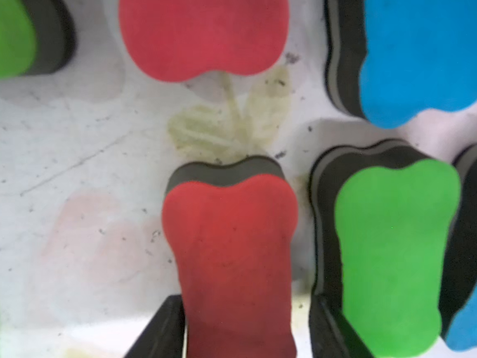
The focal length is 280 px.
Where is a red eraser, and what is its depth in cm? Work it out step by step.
Pixel: (234, 267)
Edges: (179, 278), (290, 260)
Size in the image = √((290 - 179)² + (278 - 260)²) = 112 px
Real size ≈ 3.4 cm
Distance = focal length · real size / size in the image = 280 · 3.4 / 112 = 8.5 cm
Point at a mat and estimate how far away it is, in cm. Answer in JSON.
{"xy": [28, 169], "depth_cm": 8.6}
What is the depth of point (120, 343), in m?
0.11
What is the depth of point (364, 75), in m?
0.07
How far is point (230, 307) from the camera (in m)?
0.09
